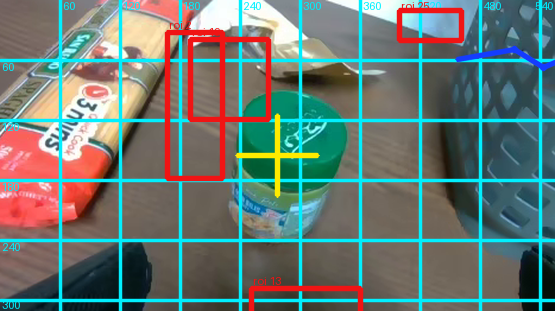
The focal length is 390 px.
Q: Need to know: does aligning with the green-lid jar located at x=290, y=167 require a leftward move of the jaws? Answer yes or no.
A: yes
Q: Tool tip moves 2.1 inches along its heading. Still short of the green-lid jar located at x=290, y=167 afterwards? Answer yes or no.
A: yes
